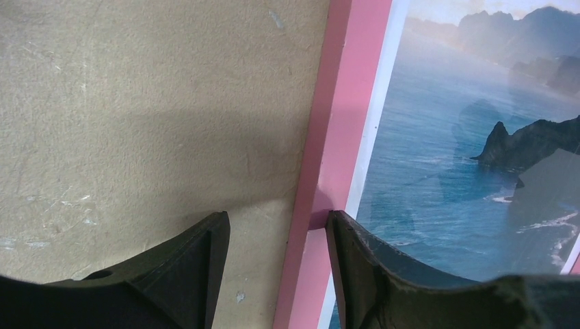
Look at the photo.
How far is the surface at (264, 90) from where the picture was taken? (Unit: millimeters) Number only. 139
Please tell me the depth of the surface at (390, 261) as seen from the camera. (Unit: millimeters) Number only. 84
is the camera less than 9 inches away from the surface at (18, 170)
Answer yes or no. Yes.
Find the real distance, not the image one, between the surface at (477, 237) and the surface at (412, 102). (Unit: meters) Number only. 0.144
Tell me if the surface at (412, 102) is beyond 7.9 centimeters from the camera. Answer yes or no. Yes.
